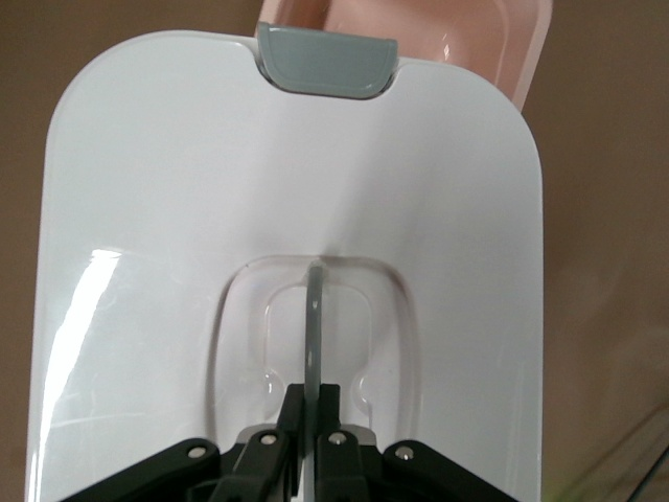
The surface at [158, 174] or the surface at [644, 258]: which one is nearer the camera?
the surface at [158, 174]
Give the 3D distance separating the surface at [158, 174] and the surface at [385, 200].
105 millimetres
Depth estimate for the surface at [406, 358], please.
201 millimetres
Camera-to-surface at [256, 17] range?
441 millimetres
